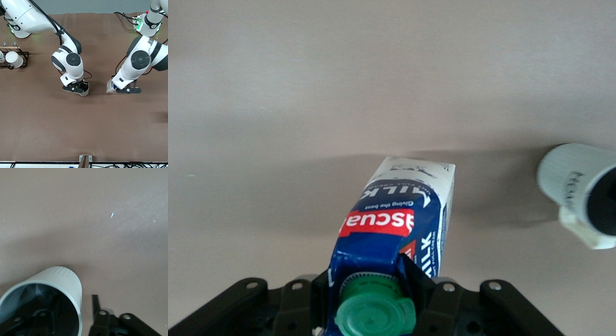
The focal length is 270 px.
From the lens, the round green cap at (x=375, y=313) is about 110 mm away.
Comparing pixel (x=211, y=279) with pixel (x=265, y=19), the nearer to the camera is pixel (x=265, y=19).
The estimated distance from pixel (x=211, y=279) to the round green cap at (x=375, y=313) is 417 mm.
The distance of pixel (x=532, y=136) from pixel (x=435, y=47) is about 161 mm.
